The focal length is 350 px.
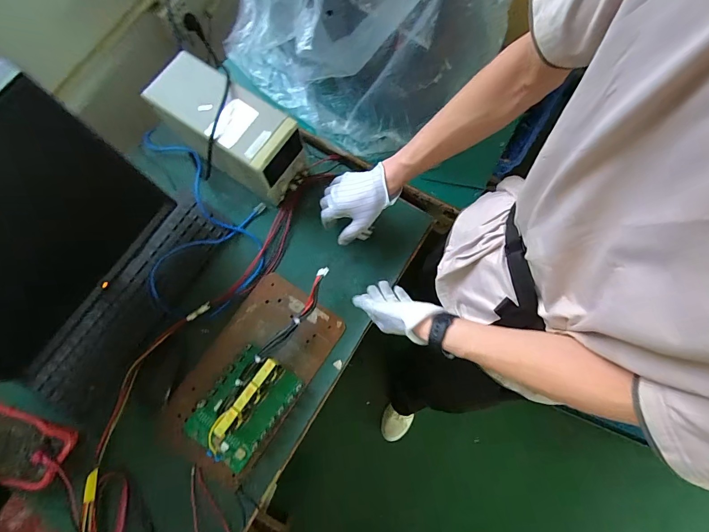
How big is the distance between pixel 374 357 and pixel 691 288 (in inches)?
49.59

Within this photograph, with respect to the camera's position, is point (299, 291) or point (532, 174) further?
point (299, 291)

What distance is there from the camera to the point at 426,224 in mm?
703

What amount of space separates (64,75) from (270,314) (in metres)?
0.72

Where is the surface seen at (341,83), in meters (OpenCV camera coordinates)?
(-0.024, -0.342, 0.657)

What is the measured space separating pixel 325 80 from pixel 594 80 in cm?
50.3

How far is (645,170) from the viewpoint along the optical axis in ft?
0.83

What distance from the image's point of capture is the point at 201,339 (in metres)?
0.65

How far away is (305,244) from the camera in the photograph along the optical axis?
0.70 meters

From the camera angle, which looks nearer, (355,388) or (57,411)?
(57,411)

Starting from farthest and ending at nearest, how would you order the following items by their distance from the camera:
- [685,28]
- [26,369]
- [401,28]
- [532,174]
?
1. [26,369]
2. [401,28]
3. [532,174]
4. [685,28]

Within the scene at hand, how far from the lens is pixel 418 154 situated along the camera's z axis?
517 mm

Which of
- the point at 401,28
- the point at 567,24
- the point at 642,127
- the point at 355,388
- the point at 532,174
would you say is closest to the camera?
the point at 642,127

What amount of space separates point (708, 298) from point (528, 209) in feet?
0.63

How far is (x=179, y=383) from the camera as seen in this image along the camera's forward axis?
2.064 feet

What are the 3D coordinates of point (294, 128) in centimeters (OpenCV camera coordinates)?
(-9.7, -22.1, 56.6)

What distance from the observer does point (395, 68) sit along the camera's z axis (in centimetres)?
55.9

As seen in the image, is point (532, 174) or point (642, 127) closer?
point (642, 127)

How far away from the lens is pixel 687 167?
0.740 feet

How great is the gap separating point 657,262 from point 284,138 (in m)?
0.50

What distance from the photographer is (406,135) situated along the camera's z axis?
0.62m

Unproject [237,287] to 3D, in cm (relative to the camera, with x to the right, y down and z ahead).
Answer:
(-22.5, 4.1, 67.6)

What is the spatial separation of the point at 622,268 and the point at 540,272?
94 mm
